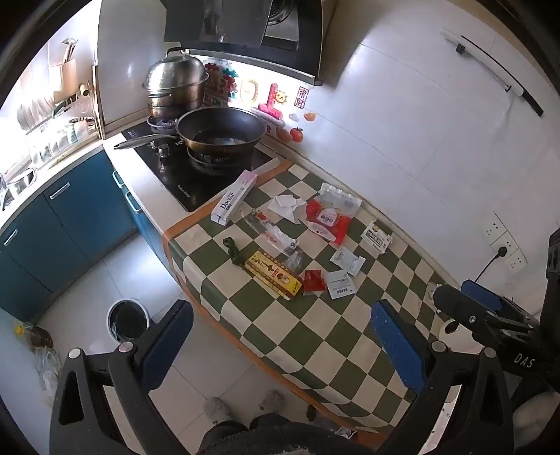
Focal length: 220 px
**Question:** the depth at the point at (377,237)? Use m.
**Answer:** 0.644 m.

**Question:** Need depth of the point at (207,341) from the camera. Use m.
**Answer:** 1.037 m.

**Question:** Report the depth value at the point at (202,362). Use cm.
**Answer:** 96.2 cm.

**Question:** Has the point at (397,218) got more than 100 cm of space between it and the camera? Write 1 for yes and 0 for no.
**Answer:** 0

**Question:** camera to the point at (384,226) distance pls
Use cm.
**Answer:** 69.6 cm.

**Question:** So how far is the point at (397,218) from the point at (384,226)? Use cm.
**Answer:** 5.4 cm.

